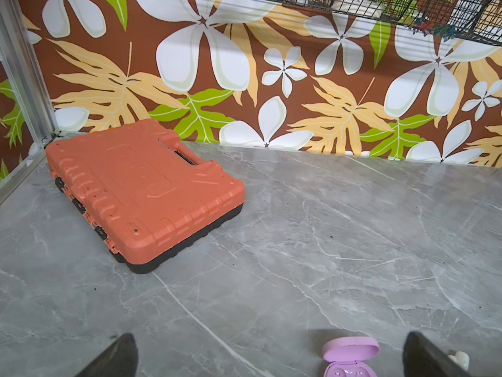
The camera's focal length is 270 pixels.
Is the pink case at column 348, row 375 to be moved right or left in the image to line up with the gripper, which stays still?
left

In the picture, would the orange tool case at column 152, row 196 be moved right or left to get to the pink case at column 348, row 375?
right

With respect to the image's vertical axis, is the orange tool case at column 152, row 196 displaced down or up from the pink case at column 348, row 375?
up

